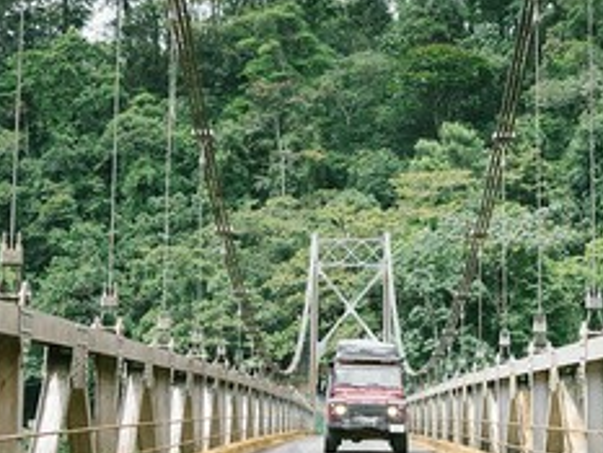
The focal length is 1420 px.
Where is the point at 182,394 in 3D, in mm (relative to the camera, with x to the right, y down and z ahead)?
(-1248, 1763, 14995)

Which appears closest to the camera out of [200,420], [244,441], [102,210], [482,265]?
[200,420]

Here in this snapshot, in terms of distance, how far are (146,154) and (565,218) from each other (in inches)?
755

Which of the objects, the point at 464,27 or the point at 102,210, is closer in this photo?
the point at 102,210

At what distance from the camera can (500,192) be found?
45254mm

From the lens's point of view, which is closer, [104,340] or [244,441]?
[104,340]

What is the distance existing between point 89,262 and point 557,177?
14.7 metres

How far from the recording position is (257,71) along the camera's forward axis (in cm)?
6089

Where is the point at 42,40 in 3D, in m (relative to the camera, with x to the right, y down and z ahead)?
(-11.20, -8.07, 61.41)

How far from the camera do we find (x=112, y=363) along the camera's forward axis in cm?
1043

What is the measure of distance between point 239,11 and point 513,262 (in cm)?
3500

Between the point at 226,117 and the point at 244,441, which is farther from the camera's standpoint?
the point at 226,117

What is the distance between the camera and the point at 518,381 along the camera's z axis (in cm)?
1443

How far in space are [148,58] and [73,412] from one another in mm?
57447

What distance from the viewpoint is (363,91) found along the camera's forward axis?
196 feet

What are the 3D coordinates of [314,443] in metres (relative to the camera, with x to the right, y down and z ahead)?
(0.29, 4.85, 31.86)

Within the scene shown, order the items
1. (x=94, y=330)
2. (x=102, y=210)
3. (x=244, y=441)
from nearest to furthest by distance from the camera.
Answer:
1. (x=94, y=330)
2. (x=244, y=441)
3. (x=102, y=210)

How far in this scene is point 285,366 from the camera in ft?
184

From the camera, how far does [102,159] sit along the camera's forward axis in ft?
168

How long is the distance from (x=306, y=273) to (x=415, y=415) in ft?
60.7

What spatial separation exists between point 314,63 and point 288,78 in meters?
3.16

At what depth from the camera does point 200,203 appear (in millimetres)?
52174

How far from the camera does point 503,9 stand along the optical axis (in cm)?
6453
